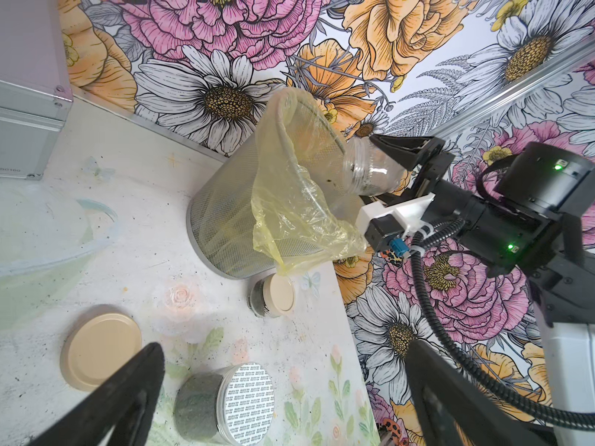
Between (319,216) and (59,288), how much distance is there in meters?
0.331

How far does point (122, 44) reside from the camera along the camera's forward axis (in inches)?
15.42

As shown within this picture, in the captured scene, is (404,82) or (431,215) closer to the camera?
(431,215)

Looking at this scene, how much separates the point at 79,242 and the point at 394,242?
41.4 centimetres

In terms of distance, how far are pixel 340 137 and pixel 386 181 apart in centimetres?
18.7

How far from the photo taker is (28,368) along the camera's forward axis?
0.846 feet

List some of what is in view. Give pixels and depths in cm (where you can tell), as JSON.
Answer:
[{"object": "loose tan lid", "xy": [100, 349], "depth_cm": 29.9}, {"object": "open clear jar", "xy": [368, 169]}]

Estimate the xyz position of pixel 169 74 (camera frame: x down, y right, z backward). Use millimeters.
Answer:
(-260, -239, -452)

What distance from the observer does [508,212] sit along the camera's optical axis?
12.06 inches

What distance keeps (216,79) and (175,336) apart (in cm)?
44.2

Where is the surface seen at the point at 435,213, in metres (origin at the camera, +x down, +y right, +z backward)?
(-0.012, 0.174, -0.323)

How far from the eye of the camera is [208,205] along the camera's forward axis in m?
0.439

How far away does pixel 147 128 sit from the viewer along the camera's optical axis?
0.506 metres

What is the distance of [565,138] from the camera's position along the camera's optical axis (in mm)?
647

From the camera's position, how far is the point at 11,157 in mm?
275

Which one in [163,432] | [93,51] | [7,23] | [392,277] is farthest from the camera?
[392,277]

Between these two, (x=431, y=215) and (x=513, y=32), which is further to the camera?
(x=513, y=32)

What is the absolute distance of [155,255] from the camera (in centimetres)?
40.9
